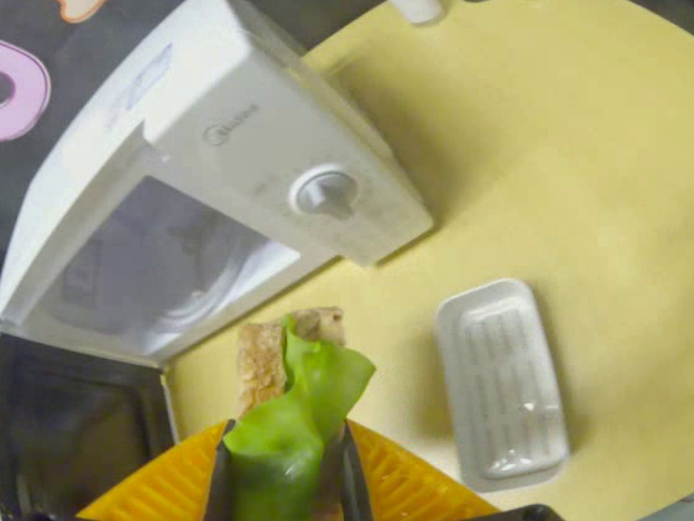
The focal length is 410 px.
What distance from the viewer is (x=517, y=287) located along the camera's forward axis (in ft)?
0.902

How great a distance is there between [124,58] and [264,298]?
484 millimetres

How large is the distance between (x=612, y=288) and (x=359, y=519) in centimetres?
27.6

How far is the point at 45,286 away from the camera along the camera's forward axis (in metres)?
0.279

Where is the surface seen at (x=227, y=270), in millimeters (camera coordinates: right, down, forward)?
(-133, 12, 424)

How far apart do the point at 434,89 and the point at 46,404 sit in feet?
1.948

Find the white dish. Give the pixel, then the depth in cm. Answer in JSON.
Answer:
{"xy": [501, 381], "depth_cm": 26.9}

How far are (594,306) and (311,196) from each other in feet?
0.768

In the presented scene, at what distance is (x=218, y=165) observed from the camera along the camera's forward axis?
0.215 metres

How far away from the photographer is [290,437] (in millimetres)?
113

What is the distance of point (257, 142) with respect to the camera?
20.9 cm

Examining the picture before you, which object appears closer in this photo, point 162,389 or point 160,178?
point 160,178

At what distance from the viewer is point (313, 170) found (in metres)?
0.240

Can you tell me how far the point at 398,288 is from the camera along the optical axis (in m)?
0.364

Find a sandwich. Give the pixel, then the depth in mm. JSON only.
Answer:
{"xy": [287, 399], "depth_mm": 124}

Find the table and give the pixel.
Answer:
[640,182]

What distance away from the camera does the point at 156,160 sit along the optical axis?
0.225 meters

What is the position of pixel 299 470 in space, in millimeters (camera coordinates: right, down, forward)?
(-12, 74, 107)

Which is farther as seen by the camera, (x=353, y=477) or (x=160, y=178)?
(x=160, y=178)

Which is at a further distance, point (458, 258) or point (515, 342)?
point (458, 258)
